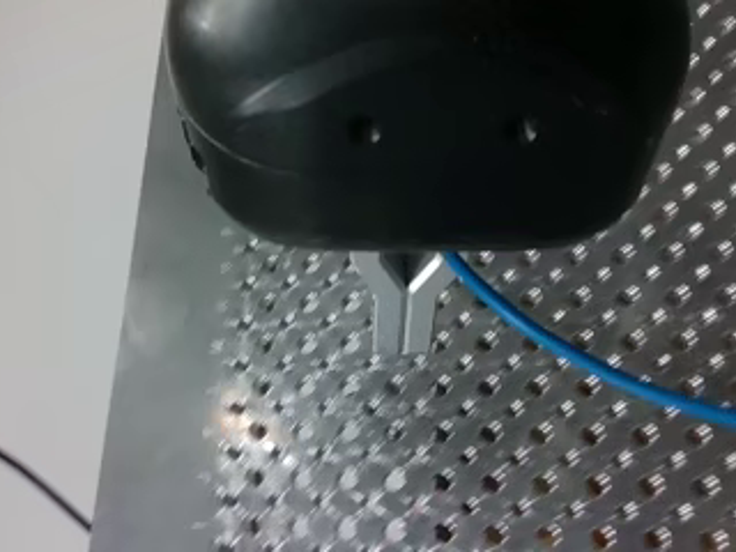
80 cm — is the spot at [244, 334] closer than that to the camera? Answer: Yep.
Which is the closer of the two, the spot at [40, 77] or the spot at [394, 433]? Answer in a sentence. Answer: Of the spot at [394, 433] and the spot at [40, 77], the one nearer the lens is the spot at [394, 433].
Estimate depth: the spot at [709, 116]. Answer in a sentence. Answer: The camera sees the spot at [709, 116] at a depth of 32.9 cm.
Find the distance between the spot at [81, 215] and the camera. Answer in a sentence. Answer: Measured from the camera, the spot at [81, 215] is 36.0 cm away.
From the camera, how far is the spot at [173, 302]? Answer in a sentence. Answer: The spot at [173, 302] lies at roughly 33.2 cm from the camera.
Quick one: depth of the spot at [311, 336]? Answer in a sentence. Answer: The scene depth at the spot at [311, 336] is 31.6 cm.
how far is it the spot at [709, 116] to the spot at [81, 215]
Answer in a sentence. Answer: The vector from the spot at [709, 116] to the spot at [81, 215] has a length of 31.0 cm.
